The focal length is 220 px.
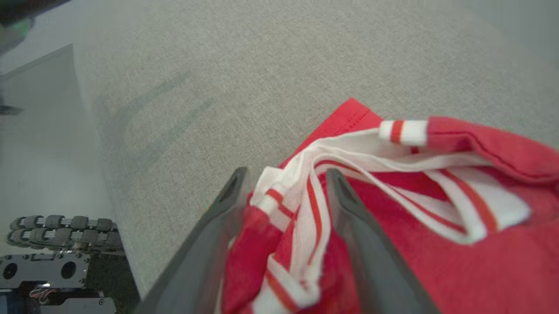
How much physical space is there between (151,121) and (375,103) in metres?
0.206

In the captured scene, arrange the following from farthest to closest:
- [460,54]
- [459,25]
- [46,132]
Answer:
[46,132] > [459,25] > [460,54]

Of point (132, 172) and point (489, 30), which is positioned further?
point (489, 30)

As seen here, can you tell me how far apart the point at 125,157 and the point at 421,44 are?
0.314 metres

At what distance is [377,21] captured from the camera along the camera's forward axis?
24.0 cm

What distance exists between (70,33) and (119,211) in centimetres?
29.5

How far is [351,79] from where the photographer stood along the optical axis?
200 millimetres

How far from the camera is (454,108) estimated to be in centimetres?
18.2

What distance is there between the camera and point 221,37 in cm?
23.9

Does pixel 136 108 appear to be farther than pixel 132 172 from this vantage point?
Yes

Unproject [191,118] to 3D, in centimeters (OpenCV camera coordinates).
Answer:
(-7.9, -3.4, 19.8)

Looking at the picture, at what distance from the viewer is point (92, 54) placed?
0.857ft

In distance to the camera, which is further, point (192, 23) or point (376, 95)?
point (192, 23)

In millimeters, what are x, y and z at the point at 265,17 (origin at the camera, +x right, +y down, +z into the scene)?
(-15, -161, 249)

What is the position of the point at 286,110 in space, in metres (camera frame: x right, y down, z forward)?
(0.007, -0.039, 0.189)

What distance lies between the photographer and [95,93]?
0.778 ft

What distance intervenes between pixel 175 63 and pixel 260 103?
112 mm

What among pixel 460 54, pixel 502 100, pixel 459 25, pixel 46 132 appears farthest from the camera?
pixel 46 132

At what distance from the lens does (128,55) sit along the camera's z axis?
24.6 cm

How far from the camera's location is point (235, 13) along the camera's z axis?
25.7 cm

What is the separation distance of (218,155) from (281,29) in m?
0.161

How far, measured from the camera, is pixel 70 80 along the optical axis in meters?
0.270

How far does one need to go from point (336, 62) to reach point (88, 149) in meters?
0.274
